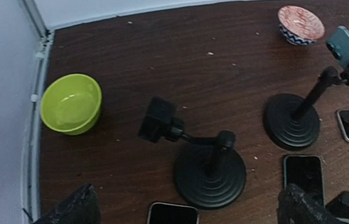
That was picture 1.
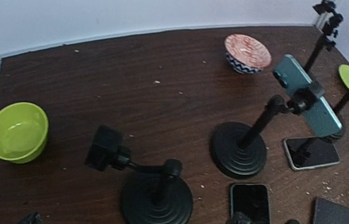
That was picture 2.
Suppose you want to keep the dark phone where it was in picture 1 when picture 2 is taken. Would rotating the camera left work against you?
no
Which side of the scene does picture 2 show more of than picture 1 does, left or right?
right
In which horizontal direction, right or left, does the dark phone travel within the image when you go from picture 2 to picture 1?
right
